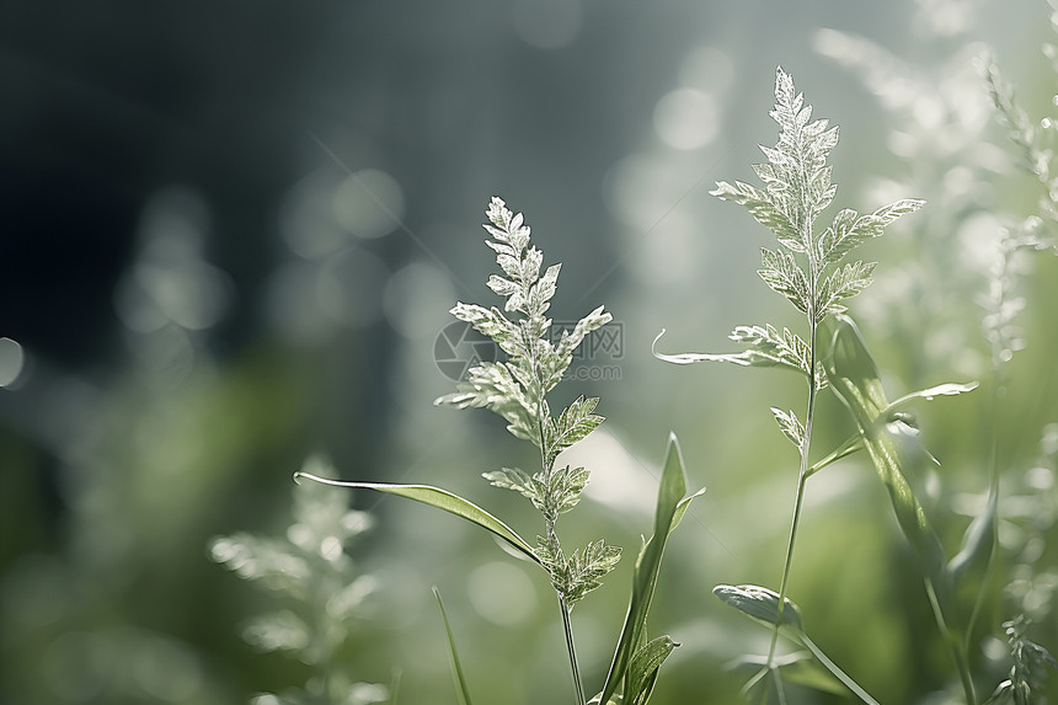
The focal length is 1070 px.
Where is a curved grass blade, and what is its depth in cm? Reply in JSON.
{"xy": [881, 446], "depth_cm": 47.6}
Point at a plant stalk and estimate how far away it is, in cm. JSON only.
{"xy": [801, 471], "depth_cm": 48.0}
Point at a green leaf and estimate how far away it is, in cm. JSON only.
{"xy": [442, 505], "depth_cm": 45.1}
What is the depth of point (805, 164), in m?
0.468
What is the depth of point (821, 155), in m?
0.466
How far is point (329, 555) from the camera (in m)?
0.579
